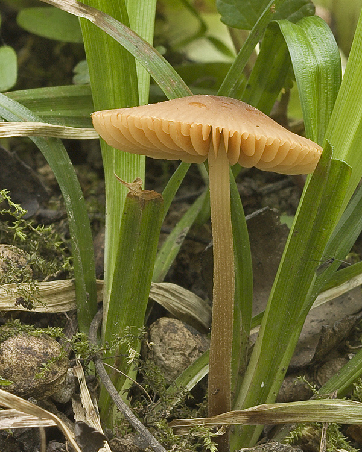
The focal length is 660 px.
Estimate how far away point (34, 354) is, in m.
0.117
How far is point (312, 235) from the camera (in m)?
0.122
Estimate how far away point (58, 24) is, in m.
0.193
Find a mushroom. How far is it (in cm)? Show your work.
Position in the image: (222, 150)
Opposite edges: (200, 94), (229, 410)
Size in pixels = sqrt((229 - 200)**2 + (410 - 94)**2) = 317 px
Actual size ~ 5.4 cm
Depth = focal length * actual size / size in pixels = 660 * 5.4 / 317 = 11.2 cm
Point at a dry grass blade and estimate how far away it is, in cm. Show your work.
Position in the image: (182, 304)
Opposite edges: (151, 285), (210, 322)
Size in pixels = sqrt((210 - 151)**2 + (322 - 285)**2) = 70 px
Actual size ~ 1.5 cm
Depth = focal length * actual size / size in pixels = 660 * 1.5 / 70 = 14.1 cm
